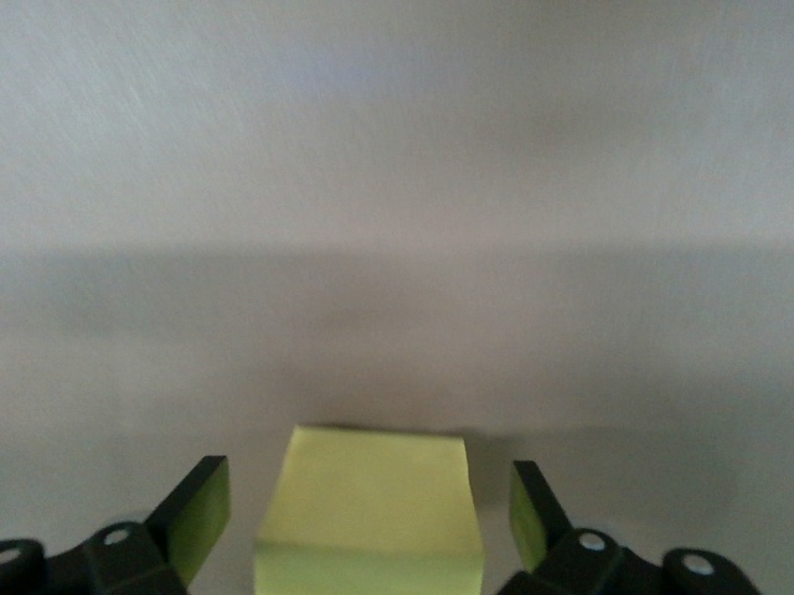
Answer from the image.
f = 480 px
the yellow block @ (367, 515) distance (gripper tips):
3 cm
